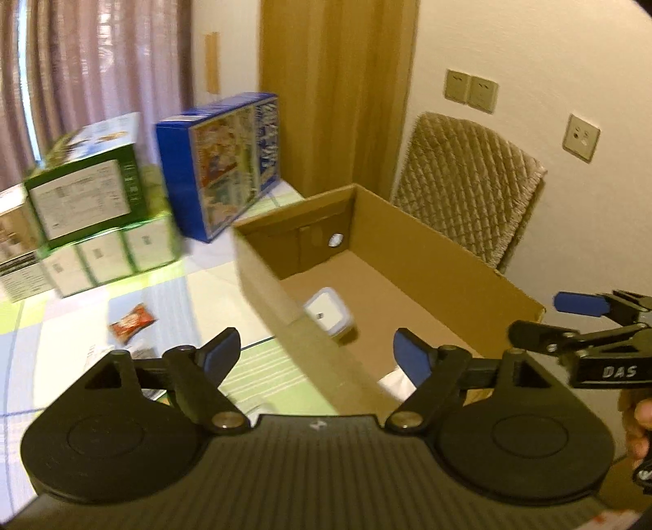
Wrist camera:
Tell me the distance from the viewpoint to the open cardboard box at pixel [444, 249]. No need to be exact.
15 in

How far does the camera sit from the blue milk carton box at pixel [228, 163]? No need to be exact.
21 in

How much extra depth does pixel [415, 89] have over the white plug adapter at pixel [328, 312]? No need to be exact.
18 in

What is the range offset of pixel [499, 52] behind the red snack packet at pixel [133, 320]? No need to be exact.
6 in

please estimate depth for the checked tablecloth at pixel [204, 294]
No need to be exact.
18 in

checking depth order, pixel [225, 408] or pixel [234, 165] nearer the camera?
pixel [225, 408]

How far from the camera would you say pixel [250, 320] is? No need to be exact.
16 in

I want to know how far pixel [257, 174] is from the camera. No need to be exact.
25 in

